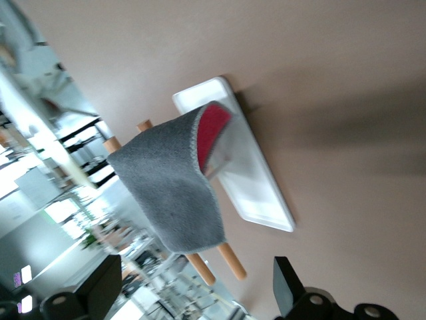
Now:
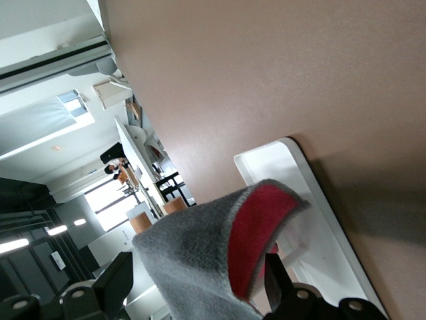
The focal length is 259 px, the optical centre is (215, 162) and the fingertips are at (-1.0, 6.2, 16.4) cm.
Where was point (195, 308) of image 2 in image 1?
[163, 198]
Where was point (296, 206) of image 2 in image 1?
[230, 119]
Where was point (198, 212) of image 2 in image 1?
[171, 123]
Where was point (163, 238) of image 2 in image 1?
[144, 145]
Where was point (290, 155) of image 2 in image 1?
[221, 89]
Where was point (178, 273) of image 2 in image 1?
[156, 169]
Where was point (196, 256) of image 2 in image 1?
[174, 150]
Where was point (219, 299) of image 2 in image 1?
[183, 185]
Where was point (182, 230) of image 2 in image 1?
[161, 136]
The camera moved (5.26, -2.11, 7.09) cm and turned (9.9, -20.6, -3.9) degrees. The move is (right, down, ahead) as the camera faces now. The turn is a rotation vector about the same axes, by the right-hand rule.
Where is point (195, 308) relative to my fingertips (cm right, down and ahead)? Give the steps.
Same point in image 1: (163, 198)
Lens distortion: small
Corrected for the turn = (163, 198) rotated by (-9.9, 20.6, 3.9) degrees = (253, 245)
Parallax in y = 245 - 308 = -63 px
Pixels from centre = 245 - 162 = 83 px
Depth = (focal length * move down - pixels from centre * move ahead) / parallax = (259 * (-2.11) - 83 * 7.09) / (-63) = (-546.49 - 588.47) / (-63) = -1134.96 / (-63) = 18.0 cm
Right of the camera = (x - centre x) * depth / focal length = (195 - 215) * 18.0 / 259 = -1.4 cm
Down from the camera = (y - centre y) * depth / focal length = (308 - 162) * 18.0 / 259 = 10.1 cm
Offset = (right, down, depth) - fingertips = (-1.4, 10.1, 18.0) - (-1.0, 6.2, 16.4) = (-0.4, 3.9, 1.6) cm
Would the fingertips close on that exact spot? no
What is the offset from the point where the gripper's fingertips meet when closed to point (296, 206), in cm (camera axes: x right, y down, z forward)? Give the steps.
Same point in image 1: (230, 119)
Lens distortion: small
Corrected for the turn = (230, 119) rotated by (-9.9, 20.6, 3.9) degrees = (331, 167)
Parallax in y = 167 - 206 = -39 px
Pixels from centre = 167 - 162 = 5 px
Depth = (focal length * move down - pixels from centre * move ahead) / parallax = (259 * (-2.11) - 5 * 7.09) / (-39) = (-546.49 - 35.45) / (-39) = -581.94 / (-39) = 14.9 cm
Right of the camera = (x - centre x) * depth / focal length = (296 - 215) * 14.9 / 259 = 4.7 cm
Down from the camera = (y - centre y) * depth / focal length = (206 - 162) * 14.9 / 259 = 2.5 cm
Offset = (right, down, depth) - fingertips = (4.7, 2.5, 14.9) - (-1.0, 6.2, 16.4) = (5.7, -3.7, -1.5) cm
Would the fingertips close on that exact spot? no
